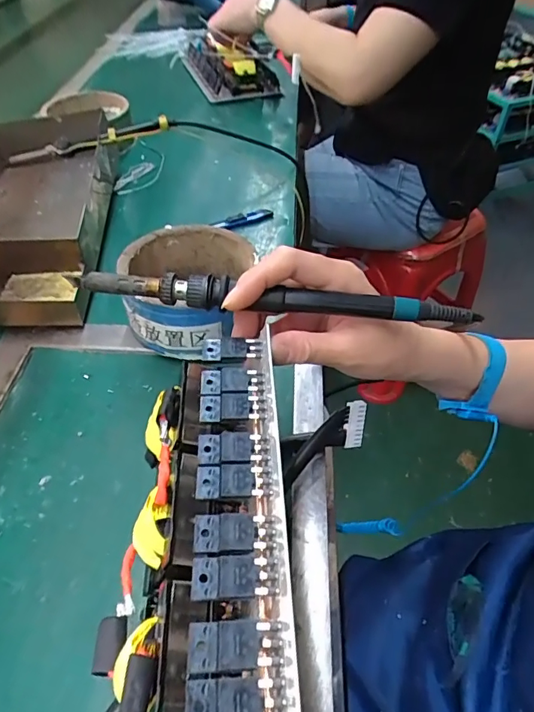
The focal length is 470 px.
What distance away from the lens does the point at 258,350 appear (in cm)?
25.8

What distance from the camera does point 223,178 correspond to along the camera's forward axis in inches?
25.39

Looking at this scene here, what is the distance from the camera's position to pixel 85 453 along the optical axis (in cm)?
36.1

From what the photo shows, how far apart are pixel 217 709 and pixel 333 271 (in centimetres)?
21.2

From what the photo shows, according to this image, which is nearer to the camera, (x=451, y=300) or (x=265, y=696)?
(x=265, y=696)

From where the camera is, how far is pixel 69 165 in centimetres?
61.7

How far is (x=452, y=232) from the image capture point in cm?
104.0

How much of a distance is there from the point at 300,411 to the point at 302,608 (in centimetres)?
14.6

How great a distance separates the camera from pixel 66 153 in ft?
1.808

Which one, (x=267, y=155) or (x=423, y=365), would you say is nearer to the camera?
(x=423, y=365)

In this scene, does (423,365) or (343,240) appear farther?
(343,240)

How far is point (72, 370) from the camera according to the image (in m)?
0.416

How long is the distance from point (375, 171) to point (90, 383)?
76.0 centimetres

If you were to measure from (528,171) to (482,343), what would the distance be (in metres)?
2.020

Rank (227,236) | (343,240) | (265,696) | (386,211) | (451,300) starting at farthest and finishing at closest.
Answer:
(451,300), (343,240), (386,211), (227,236), (265,696)

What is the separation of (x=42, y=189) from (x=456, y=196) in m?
0.782

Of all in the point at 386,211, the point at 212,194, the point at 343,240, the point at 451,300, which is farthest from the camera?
the point at 451,300

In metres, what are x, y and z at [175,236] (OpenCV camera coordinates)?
(-0.089, -0.116, 0.452)

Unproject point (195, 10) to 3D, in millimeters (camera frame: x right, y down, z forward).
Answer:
(-173, -836, 1128)

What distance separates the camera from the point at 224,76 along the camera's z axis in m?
0.841

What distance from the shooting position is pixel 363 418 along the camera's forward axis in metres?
0.351

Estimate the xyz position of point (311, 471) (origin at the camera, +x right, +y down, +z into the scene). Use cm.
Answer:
(3.2, 8.5, 34.3)

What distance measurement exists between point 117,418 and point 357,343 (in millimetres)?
213
